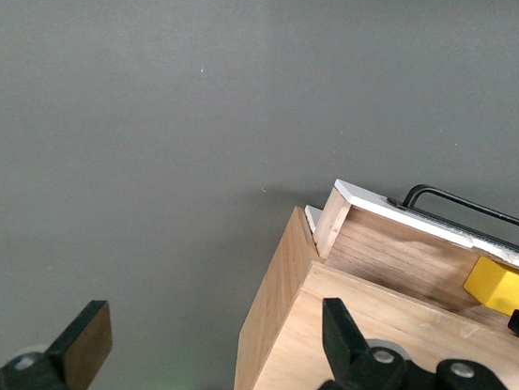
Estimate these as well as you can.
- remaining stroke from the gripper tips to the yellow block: 237 mm.
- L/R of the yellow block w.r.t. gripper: Right.
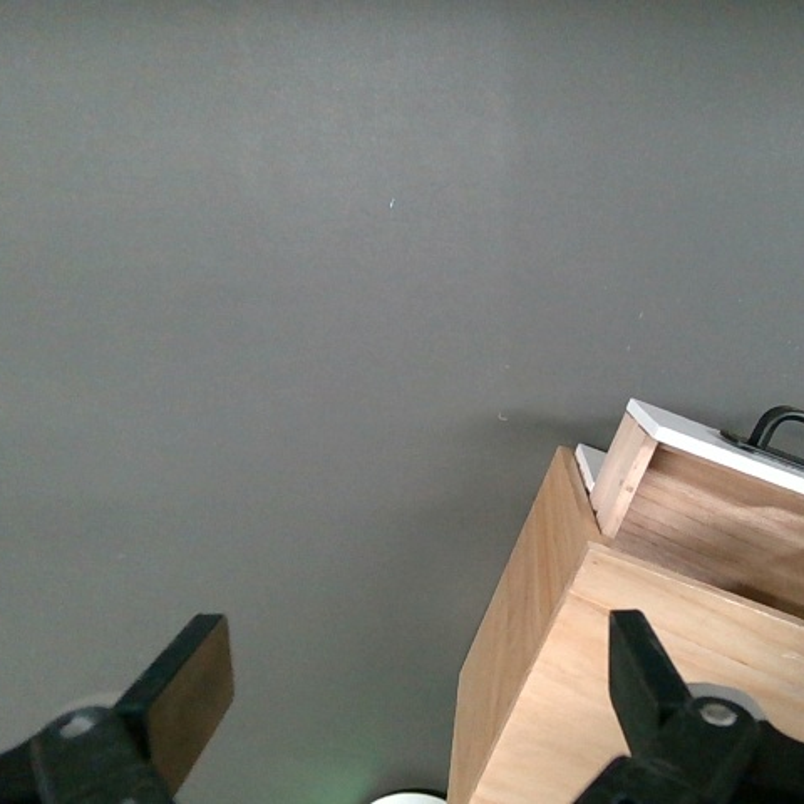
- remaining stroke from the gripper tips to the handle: 242 mm.
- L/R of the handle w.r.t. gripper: Right.
